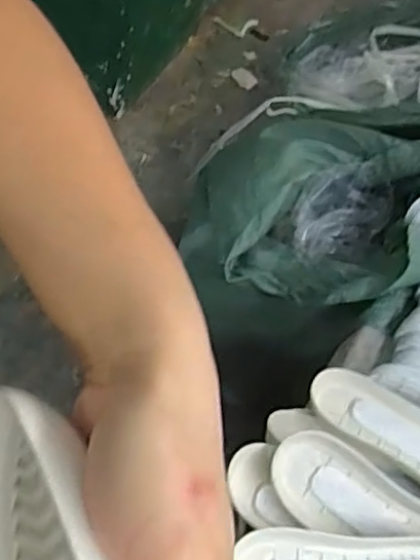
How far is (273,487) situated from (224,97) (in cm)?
136.2

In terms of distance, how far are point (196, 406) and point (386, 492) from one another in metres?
0.43

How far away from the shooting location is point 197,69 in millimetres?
1777

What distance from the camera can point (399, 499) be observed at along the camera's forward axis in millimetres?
578

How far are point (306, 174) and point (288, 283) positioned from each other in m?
0.19

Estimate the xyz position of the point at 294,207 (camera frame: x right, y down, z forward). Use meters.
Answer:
(0.121, -0.110, 0.951)

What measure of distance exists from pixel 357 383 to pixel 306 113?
20.96 inches

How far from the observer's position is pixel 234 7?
6.322 ft

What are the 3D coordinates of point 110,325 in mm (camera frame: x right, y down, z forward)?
(-36, 16, 216)

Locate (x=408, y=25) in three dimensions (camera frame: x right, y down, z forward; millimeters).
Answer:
(331, -438, 1107)

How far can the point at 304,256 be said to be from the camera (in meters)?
0.89

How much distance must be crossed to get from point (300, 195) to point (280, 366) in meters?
0.26

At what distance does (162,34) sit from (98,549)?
1516 mm

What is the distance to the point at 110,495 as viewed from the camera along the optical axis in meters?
0.18

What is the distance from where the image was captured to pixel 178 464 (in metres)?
0.18

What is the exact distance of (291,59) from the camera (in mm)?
1088

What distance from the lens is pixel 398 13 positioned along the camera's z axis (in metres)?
1.10

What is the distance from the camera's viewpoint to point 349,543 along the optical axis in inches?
21.42
